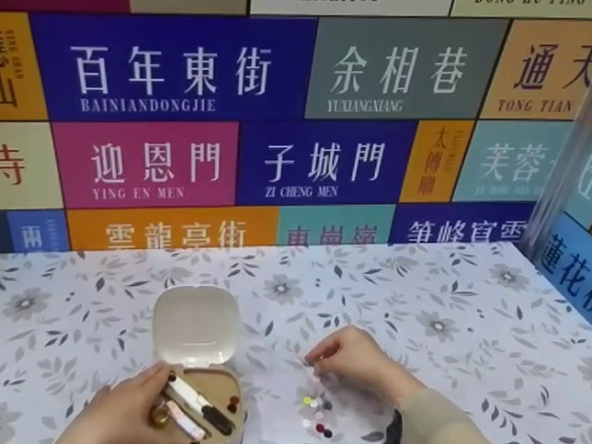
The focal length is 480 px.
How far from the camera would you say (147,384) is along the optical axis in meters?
0.551

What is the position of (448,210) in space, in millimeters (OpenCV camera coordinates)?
(292, -22, 996)

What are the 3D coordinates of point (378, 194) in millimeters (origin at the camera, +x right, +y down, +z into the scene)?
(150, -51, 938)

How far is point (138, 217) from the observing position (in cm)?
85.5

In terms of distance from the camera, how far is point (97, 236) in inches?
33.66

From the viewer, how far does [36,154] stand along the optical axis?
749 mm

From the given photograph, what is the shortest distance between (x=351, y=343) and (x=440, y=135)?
0.433 m

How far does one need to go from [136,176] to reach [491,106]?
622mm

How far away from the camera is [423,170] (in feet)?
3.042

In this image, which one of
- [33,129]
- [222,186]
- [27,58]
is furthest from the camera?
[222,186]

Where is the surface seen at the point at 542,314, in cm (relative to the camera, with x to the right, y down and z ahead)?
(40.6, 15.4, 88.1)

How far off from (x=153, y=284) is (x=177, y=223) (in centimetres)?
12.5

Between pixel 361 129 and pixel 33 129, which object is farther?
pixel 361 129

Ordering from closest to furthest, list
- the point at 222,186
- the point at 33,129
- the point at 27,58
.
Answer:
the point at 27,58 → the point at 33,129 → the point at 222,186

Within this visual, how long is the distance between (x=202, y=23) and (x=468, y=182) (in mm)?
572

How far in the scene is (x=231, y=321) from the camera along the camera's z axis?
0.631m

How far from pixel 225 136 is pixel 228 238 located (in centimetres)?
20.6

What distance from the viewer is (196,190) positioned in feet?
2.788

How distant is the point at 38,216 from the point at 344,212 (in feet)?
1.859

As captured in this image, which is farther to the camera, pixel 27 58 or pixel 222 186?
pixel 222 186

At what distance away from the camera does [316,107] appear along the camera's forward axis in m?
0.809

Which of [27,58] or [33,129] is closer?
[27,58]

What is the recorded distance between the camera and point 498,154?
94.3 centimetres
